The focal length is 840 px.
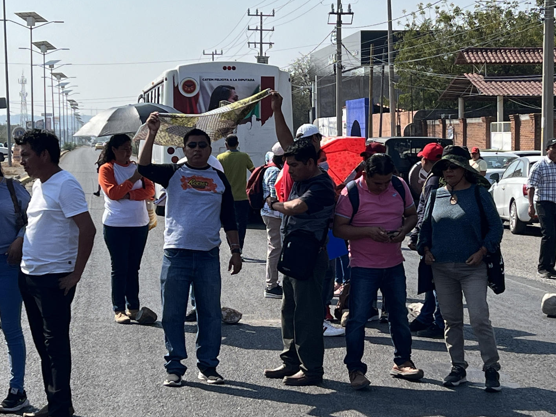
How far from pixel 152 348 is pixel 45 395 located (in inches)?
59.5

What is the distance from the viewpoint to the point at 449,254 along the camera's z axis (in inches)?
239

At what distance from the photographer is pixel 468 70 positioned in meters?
54.6

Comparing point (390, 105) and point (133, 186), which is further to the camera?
point (390, 105)

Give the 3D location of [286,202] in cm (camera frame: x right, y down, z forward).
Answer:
(6, -4, 614)

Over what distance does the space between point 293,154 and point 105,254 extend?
7.99 m

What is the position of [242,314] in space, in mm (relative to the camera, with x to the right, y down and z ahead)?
(-367, 1108, 8749)

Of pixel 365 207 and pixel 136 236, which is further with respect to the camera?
pixel 136 236

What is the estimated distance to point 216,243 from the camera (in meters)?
6.39

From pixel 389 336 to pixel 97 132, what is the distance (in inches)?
138

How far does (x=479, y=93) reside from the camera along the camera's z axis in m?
37.1

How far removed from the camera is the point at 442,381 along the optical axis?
20.6ft

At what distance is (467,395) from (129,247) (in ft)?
12.3

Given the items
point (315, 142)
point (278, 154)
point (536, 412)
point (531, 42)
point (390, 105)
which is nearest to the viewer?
point (536, 412)

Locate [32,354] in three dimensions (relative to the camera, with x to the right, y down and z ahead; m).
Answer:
(-2.04, 1.22, 7.03)

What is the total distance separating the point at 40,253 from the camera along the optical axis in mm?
5207

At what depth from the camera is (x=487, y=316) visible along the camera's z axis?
6057mm

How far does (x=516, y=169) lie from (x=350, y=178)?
10197 millimetres

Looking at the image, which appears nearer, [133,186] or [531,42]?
[133,186]

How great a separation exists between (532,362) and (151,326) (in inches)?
141

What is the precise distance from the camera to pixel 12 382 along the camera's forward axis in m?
5.55

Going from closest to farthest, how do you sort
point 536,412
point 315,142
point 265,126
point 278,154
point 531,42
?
1. point 536,412
2. point 315,142
3. point 278,154
4. point 265,126
5. point 531,42

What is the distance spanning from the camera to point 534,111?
1776 inches
